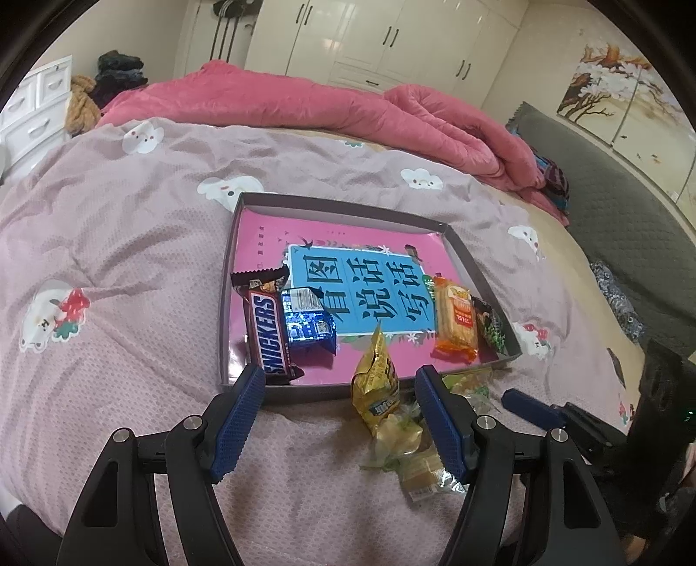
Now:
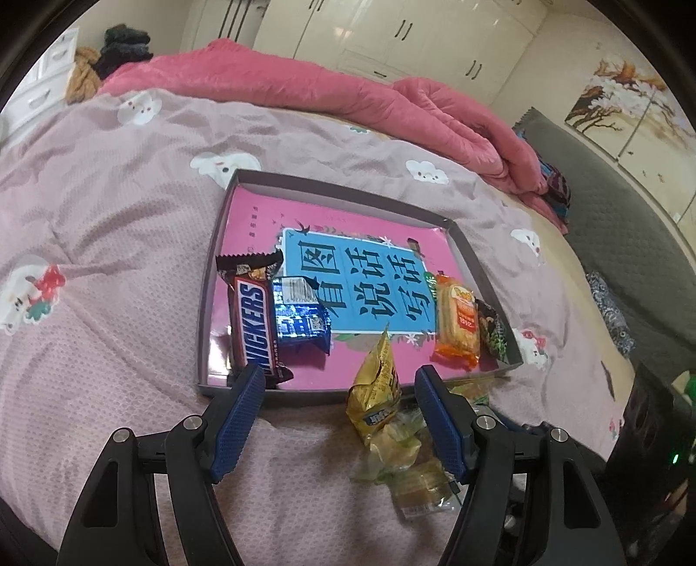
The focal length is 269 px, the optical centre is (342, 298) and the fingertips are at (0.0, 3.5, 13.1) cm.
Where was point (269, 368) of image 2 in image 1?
[282, 367]
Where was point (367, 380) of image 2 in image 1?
[365, 369]
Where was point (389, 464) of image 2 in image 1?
[394, 450]
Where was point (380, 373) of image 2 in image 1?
[375, 362]
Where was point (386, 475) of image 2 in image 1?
[392, 462]
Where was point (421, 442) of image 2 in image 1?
[422, 429]
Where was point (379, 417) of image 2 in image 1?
[383, 407]
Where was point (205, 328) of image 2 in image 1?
[224, 338]
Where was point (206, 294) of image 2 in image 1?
[223, 308]
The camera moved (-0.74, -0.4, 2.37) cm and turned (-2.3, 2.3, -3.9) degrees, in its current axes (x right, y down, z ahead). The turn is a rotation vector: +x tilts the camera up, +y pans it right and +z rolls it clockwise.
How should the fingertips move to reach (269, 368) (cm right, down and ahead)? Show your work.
Match in image 1: (282, 367)
Lens distortion: small
Corrected for the turn = (282, 367) rotated by (2.3, -2.3, 3.9) degrees = (267, 352)
Shift in y = 352 − 368 = -16 px
Pixels from centre = 352 − 298 = 54 px
Depth = (focal length × move down − pixels from centre × move ahead) ÷ shift = (269 × (-0.4) − 54 × 2.37) ÷ (-16) = (-107.6 − 127.98) ÷ (-16) = -235.58 ÷ (-16) = 14.7 cm
Right of the camera ≈ -4.3 cm
Down from the camera ≈ 4.0 cm
Offset = (right, down, depth) − fingertips = (-4.3, 4.0, 14.7) − (0.0, 3.5, 13.1) = (-4.3, 0.5, 1.6) cm
Between the fingers? no
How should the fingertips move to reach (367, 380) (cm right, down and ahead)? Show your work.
Match in image 1: (365, 369)
Lens distortion: small
Corrected for the turn = (365, 369) rotated by (2.3, -2.3, 3.9) degrees = (350, 358)
Shift in y = 358 − 380 = -22 px
Pixels from centre = 358 − 298 = 60 px
Depth = (focal length × move down − pixels from centre × move ahead) ÷ shift = (269 × (-0.4) − 60 × 2.37) ÷ (-22) = (-107.6 − 142.2) ÷ (-22) = -249.8 ÷ (-22) = 11.4 cm
Right of the camera = (x − centre x) × depth ÷ focal length = (367 − 342) × 11.4 ÷ 269 = 1.1 cm
Down from the camera = (y − centre y) × depth ÷ focal length = (380 − 298) × 11.4 ÷ 269 = 3.5 cm
Offset = (right, down, depth) − fingertips = (1.1, 3.5, 11.4) − (0.0, 3.5, 13.1) = (1.1, 0.0, -1.7) cm
Between the fingers? yes
